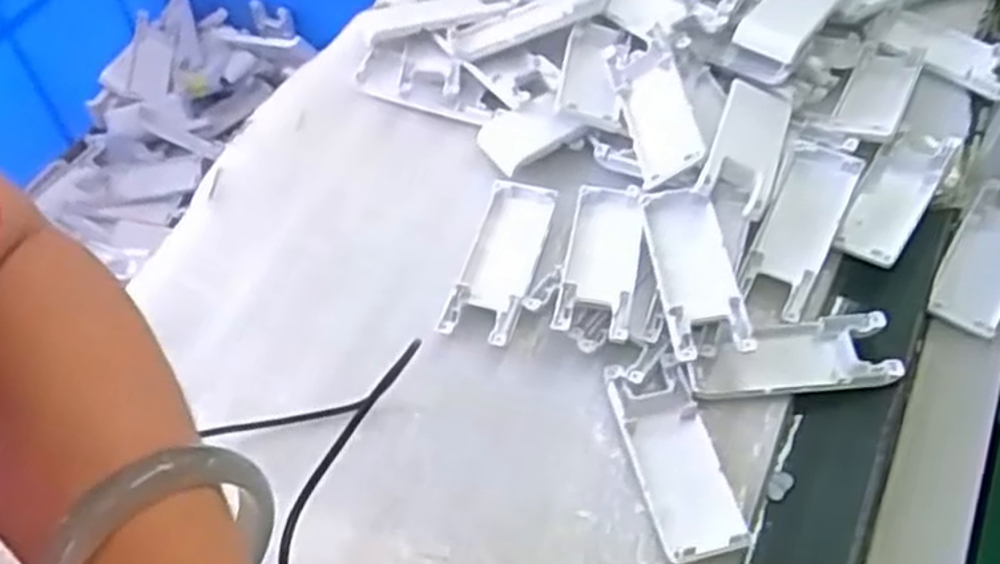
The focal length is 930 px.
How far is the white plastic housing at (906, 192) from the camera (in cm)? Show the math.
Endpoints: (930, 135), (855, 257)
Real span ≈ 8.3 cm
Span in the image = sqrt((930 - 855)^2 + (257 - 135)^2) = 143 px
Distance = focal length * real span / span in the image = 930 * 8.3 / 143 = 54.0 cm
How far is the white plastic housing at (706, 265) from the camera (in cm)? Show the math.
Endpoints: (652, 193), (695, 359)
Real span ≈ 9.2 cm
Span in the image = sqrt((695 - 652)^2 + (359 - 193)^2) = 171 px
Distance = focal length * real span / span in the image = 930 * 9.2 / 171 = 50.0 cm
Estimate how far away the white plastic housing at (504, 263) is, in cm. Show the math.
Endpoints: (552, 189), (490, 344)
Real span ≈ 9.3 cm
Span in the image = sqrt((552 - 490)^2 + (344 - 189)^2) = 167 px
Distance = focal length * real span / span in the image = 930 * 9.3 / 167 = 51.8 cm
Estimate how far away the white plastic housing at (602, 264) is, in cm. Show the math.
Endpoints: (638, 192), (607, 340)
Real span ≈ 8.2 cm
Span in the image = sqrt((638 - 607)^2 + (340 - 192)^2) = 151 px
Distance = focal length * real span / span in the image = 930 * 8.2 / 151 = 50.5 cm
